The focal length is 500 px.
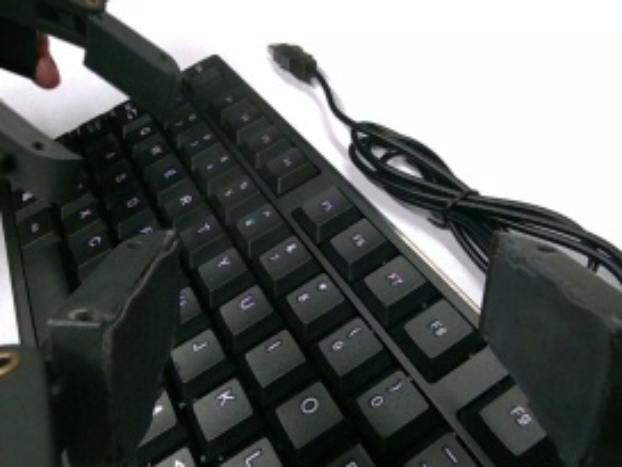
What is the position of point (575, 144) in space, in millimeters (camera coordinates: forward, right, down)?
(197, 102, -35)

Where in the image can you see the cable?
[436, 192]

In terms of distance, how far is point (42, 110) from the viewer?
11.40 inches

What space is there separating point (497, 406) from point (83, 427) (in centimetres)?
9.3

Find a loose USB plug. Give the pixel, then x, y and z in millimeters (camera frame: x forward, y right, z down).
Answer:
(290, 58), at (260, -11, -93)

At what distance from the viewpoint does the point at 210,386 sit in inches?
5.44

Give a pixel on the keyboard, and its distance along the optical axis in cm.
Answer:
(279, 260), 16.0 cm

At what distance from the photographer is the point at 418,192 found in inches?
7.20

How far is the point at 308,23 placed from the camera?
0.974 feet

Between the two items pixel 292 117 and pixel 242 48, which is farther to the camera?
pixel 242 48

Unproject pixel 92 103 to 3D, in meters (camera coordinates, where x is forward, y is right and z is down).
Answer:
(0.283, -0.129, -0.077)

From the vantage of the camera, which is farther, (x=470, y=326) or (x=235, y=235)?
(x=235, y=235)

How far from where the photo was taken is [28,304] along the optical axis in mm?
176

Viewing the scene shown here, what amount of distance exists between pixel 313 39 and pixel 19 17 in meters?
0.152

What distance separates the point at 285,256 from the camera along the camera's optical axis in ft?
0.526

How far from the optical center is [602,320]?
0.222 feet

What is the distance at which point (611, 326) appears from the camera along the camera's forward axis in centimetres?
6.6

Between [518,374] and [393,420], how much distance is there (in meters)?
0.044

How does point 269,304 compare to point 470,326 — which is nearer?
point 470,326

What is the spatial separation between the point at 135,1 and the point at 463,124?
0.288 m
